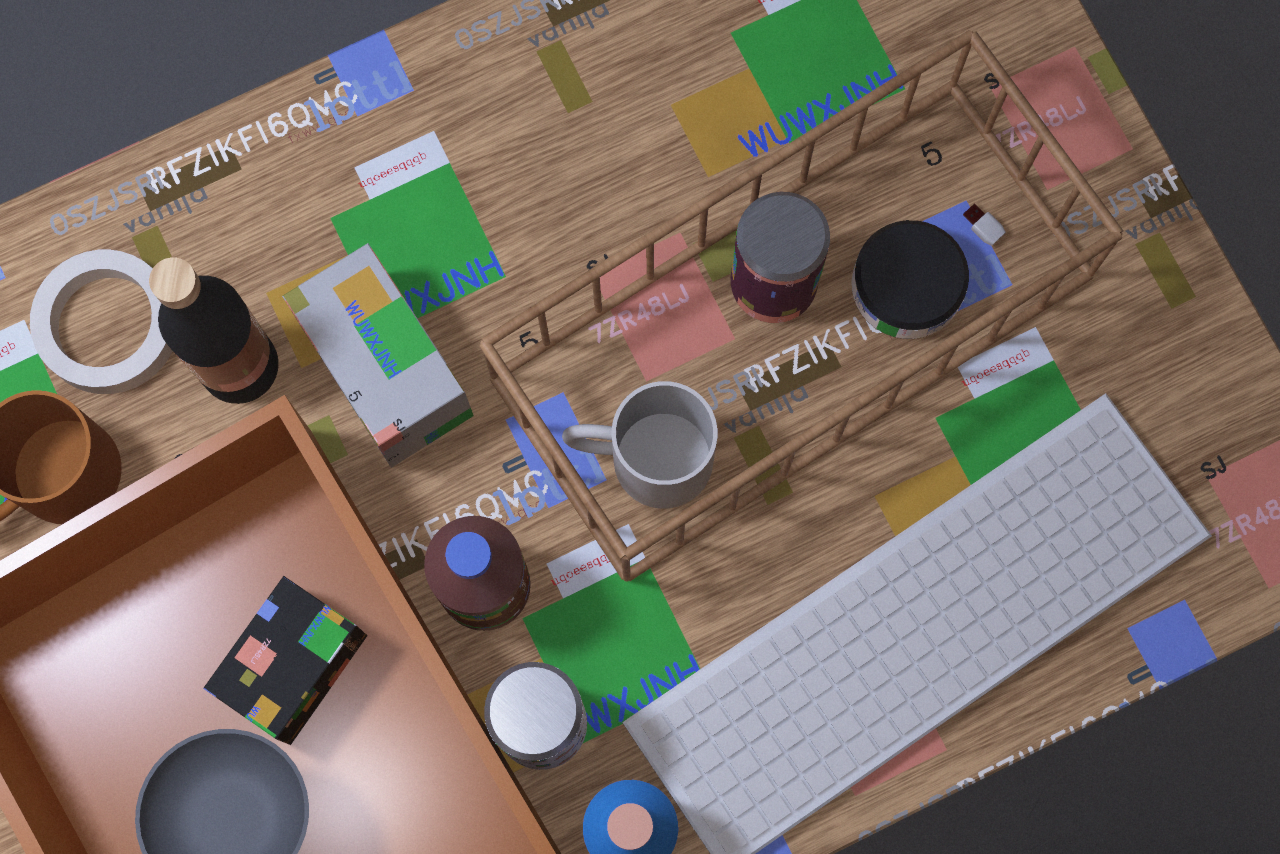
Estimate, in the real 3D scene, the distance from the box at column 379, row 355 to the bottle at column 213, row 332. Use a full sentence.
Between the box at column 379, row 355 and the bottle at column 213, row 332, the distance is 13 cm.

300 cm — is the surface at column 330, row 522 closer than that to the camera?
Yes.

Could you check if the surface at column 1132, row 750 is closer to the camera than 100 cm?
No.

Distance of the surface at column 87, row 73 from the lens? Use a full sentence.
The camera is separated from the surface at column 87, row 73 by 236 cm.

